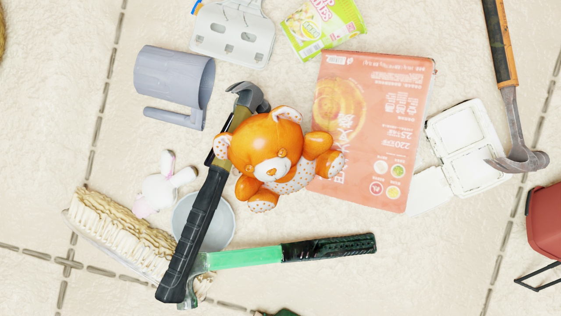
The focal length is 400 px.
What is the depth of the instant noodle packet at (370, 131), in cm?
60.0
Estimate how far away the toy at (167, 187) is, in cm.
66.1
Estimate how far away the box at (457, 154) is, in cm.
63.6
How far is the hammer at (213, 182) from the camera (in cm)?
57.5
